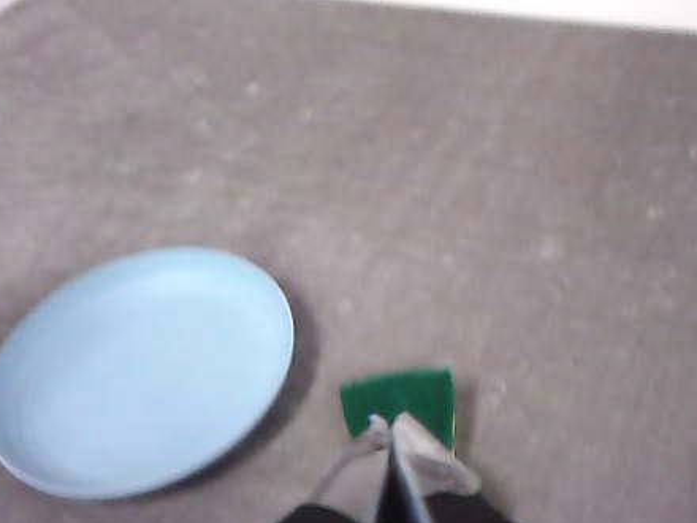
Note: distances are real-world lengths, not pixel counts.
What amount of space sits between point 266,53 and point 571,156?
0.361 m

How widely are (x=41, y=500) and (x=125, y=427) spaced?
0.062m

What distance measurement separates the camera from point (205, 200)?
62.0 cm

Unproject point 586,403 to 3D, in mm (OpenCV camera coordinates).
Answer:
(145, 86, 424)

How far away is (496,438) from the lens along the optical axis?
41.7 cm

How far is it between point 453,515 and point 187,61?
773mm

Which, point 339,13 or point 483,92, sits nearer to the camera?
point 483,92

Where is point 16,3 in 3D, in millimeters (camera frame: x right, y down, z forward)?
(-424, -329, 969)

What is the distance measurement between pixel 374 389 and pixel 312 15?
1.837ft

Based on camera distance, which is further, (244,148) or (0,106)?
(0,106)

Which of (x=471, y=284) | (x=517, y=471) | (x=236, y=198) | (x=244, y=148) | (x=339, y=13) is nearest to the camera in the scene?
(x=517, y=471)

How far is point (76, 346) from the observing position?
0.515 m

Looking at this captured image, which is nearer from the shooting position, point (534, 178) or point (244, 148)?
point (534, 178)

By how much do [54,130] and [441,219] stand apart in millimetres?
410

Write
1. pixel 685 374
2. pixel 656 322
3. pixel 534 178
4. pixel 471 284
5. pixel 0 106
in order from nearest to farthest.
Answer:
pixel 685 374 → pixel 656 322 → pixel 471 284 → pixel 534 178 → pixel 0 106

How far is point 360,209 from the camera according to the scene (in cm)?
58.3

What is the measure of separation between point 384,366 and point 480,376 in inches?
2.51

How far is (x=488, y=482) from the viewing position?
398mm

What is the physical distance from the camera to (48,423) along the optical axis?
18.52 inches

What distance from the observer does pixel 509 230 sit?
0.539 m

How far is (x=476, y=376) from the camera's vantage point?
45.1cm

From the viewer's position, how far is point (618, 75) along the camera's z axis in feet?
2.186

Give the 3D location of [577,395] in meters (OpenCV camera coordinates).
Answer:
(0.141, 0.082, 0.429)
